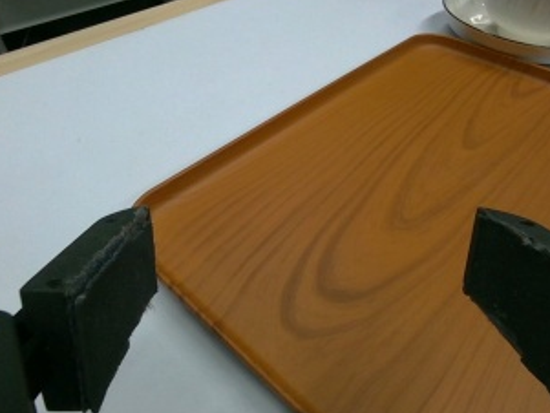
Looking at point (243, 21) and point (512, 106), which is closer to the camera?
point (512, 106)

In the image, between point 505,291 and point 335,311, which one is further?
point 335,311

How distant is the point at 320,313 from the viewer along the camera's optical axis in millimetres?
201

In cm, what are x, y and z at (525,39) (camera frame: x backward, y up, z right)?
(-39.4, 16.8, 25.2)

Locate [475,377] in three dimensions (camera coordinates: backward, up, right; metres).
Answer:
(-0.180, -0.078, 0.092)

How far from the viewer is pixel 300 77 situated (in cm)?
36.9

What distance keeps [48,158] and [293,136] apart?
179mm

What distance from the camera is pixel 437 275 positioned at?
21.8 cm

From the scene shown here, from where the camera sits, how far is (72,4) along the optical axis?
151.3 cm

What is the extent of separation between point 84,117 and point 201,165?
0.127m

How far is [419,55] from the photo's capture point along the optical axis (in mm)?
395

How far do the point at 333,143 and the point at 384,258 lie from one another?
0.105 metres

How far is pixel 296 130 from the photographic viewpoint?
12.02 inches

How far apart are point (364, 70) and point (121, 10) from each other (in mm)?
1617

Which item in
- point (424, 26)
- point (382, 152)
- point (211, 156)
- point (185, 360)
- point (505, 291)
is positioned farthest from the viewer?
point (424, 26)

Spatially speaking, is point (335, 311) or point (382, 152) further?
point (382, 152)

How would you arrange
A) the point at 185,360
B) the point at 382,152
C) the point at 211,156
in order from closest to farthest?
the point at 185,360, the point at 211,156, the point at 382,152

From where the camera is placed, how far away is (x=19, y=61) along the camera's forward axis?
408 mm

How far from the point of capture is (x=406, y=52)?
39.8 cm

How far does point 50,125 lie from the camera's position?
312 millimetres

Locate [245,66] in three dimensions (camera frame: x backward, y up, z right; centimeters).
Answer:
(-38.2, 13.5, -2.8)

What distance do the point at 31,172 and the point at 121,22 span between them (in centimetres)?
29.7

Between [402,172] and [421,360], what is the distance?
0.435ft
